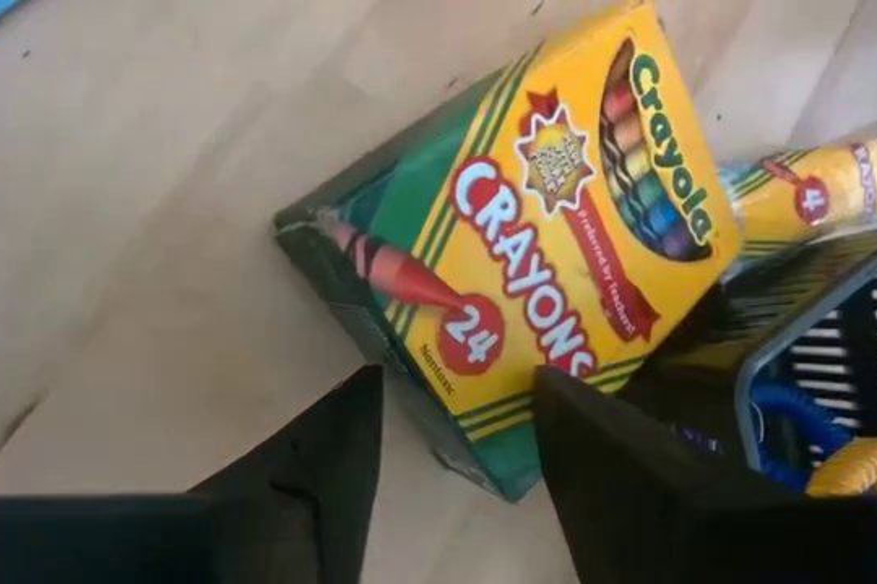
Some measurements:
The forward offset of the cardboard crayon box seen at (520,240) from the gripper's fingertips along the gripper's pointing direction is 0.3 in.
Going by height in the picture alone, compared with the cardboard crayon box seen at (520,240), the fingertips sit lower.
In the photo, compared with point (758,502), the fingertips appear higher.
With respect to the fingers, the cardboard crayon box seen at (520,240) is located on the right.
